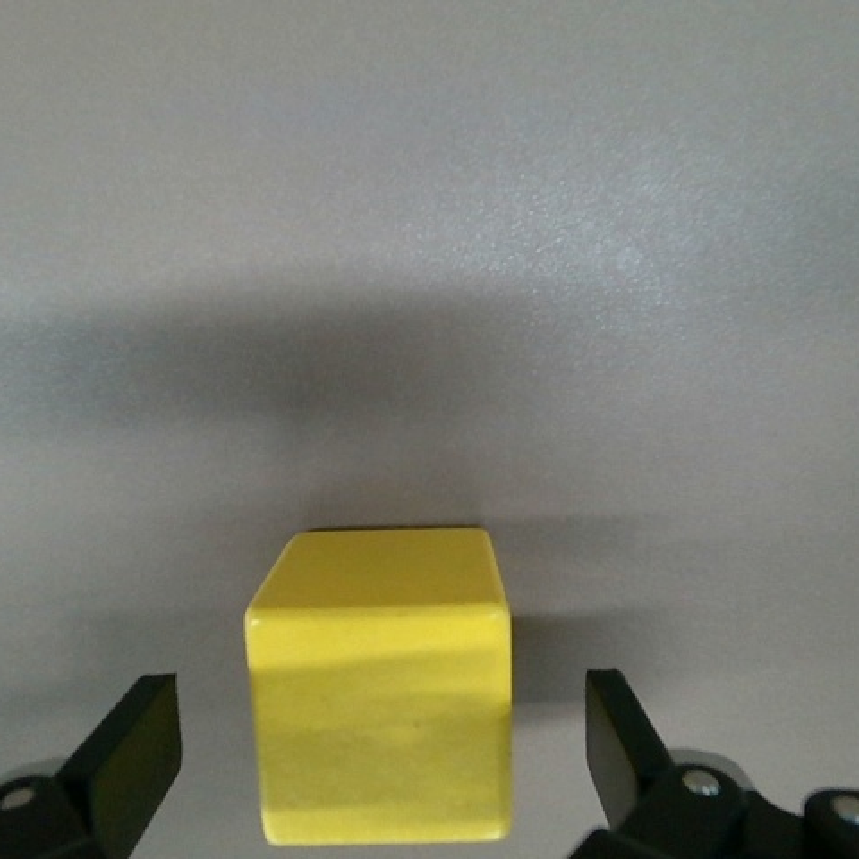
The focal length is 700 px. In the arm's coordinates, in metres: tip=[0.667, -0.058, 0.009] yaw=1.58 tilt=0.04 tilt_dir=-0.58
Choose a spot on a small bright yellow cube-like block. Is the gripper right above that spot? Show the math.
Small bright yellow cube-like block: at (378, 630)
Spot straight below the gripper: (382, 684)
Gap right in the picture ≈ 0.002 m
Gap up in the picture ≈ 0.029 m
Picture right, in the arm's axes = (cos(yaw), sin(yaw)) = (cos(1.58), sin(1.58)) = (-0.009, 1.000)
Picture up, in the arm's axes = (-sin(yaw), cos(yaw)) = (-1.000, -0.009)
Move = gap right × picture right + gap up × picture up = 0.002 × (-0.009, 1.000) + 0.029 × (-1.000, -0.009) = (-0.029, 0.002) m
Target = tip + move = (0.667, -0.058) + (-0.029, 0.002) = (0.638, -0.056) m
Distance to move = √((-0.029)² + 0.002²) = 0.029 m
Lined up (within 0.02 m)? 0.029 ≥ 0.02, so no
